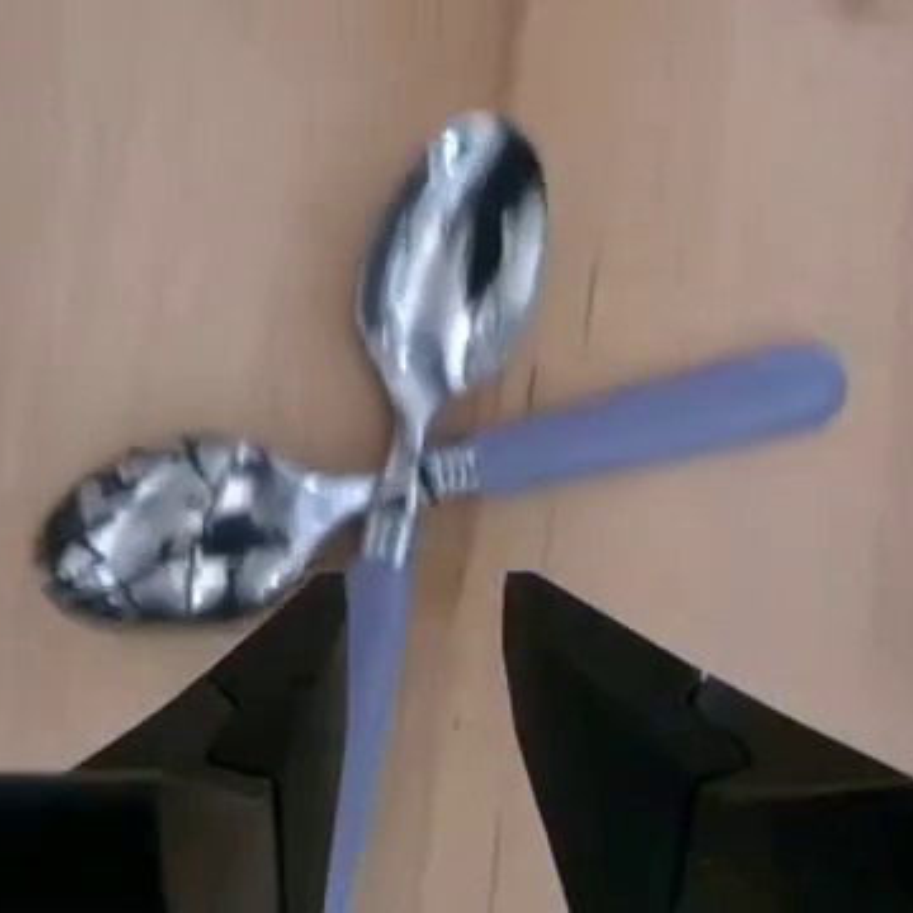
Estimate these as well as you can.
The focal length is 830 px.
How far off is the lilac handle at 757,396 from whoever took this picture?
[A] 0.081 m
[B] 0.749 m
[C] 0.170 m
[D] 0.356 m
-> C
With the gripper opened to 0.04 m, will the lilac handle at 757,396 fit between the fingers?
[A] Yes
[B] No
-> A
